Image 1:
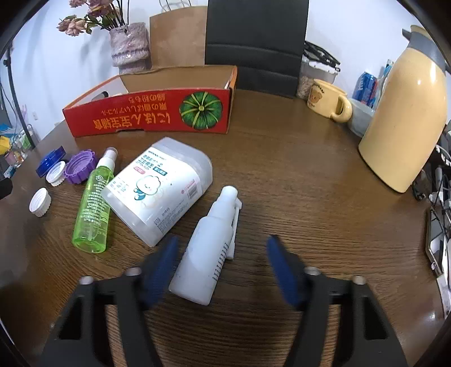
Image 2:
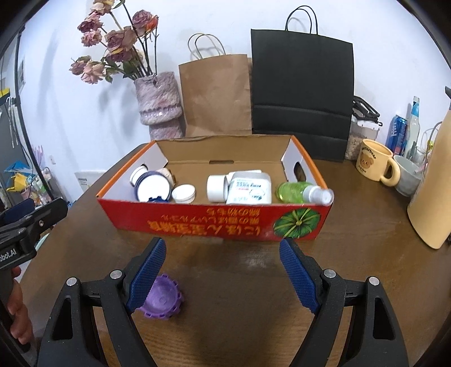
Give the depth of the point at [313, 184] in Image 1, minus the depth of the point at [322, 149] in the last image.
-0.194 m

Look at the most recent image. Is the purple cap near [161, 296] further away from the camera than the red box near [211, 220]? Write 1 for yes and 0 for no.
0

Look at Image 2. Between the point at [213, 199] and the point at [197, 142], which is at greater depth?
The point at [197, 142]

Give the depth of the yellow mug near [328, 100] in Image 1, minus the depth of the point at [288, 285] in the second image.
0.140 m

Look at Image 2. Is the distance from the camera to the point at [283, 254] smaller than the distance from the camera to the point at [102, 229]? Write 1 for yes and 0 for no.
1

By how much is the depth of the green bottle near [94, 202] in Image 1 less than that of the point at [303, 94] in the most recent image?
0.200 m

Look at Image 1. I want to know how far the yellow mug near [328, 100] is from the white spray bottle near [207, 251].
About 0.412 m

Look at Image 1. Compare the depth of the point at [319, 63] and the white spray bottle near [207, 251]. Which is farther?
The point at [319, 63]

